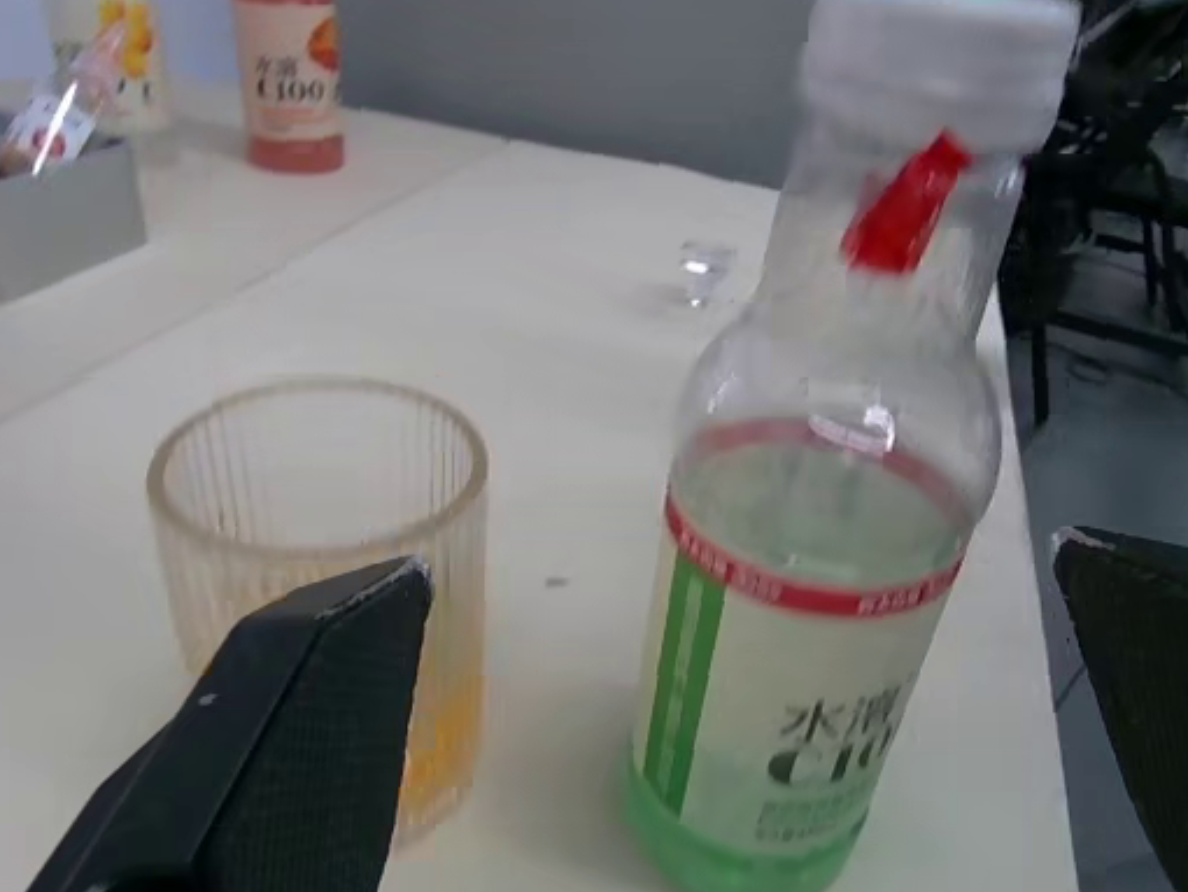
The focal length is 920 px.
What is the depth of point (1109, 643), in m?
0.089
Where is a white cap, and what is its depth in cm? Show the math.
Pixel: (916, 52)
Edge pixels: (810, 40), (1063, 79)
Size in pixels = √((1063 - 810)² + (79 - 40)²) = 256 px
True size ≈ 3.9 cm
Depth = focal length × true size / size in pixels = 920 × 3.9 / 256 = 14.0 cm
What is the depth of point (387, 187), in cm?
62.0
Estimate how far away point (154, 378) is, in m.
0.387
